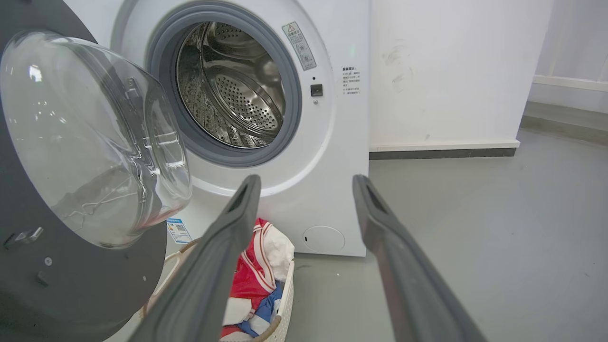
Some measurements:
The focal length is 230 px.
what depth is point (271, 106) at
Answer:
34.5 inches.
Point (286, 171) is how far from the camera?
Answer:
22.0 inches.
Say which is nearer to the lens: point (363, 257) or point (556, 123).
Answer:
Point (363, 257).
How much distance separates the camera from point (404, 204)?
Answer:
33.2 inches.
I want to know how far point (514, 244) is from the camera.
Answer:
25.2 inches.
is the camera less than 20 inches away from point (535, 141)
Answer:
Nope.
For the log: distance between point (514, 244) and point (286, 171)?
Answer:
26.7 inches.
